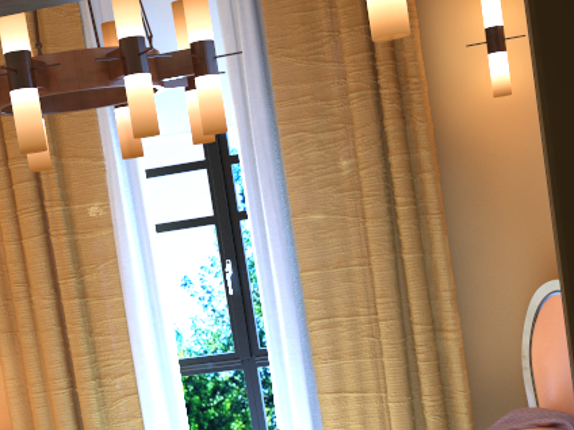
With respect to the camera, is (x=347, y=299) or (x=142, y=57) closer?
(x=142, y=57)

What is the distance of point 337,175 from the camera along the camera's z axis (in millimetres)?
5941

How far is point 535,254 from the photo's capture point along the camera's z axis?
5.89 m

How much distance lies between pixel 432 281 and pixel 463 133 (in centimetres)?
74

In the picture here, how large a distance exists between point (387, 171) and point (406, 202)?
195mm

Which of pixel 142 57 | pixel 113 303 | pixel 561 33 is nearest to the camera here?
pixel 561 33

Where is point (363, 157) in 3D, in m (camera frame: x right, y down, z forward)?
(0.37, -0.27, 5.83)

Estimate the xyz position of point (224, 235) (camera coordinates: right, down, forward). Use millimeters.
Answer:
(-338, 115, 6455)

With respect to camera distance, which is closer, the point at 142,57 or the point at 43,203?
the point at 142,57

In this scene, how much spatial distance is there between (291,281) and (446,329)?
80 centimetres

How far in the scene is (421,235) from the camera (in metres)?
5.86

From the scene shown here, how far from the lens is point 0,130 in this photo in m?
6.27

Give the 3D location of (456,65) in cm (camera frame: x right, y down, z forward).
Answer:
(82, -72, 595)

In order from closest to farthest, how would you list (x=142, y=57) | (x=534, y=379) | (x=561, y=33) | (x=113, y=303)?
(x=561, y=33) → (x=142, y=57) → (x=534, y=379) → (x=113, y=303)

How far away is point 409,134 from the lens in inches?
231

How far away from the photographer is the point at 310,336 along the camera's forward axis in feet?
19.7

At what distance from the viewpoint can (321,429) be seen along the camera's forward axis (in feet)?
19.9

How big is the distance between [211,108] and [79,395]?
2504 mm

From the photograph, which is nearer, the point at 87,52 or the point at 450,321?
the point at 87,52

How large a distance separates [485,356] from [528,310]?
0.34 meters

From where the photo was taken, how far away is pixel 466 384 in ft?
19.0

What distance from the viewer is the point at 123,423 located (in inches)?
245

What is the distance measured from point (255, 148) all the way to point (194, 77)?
1458 millimetres
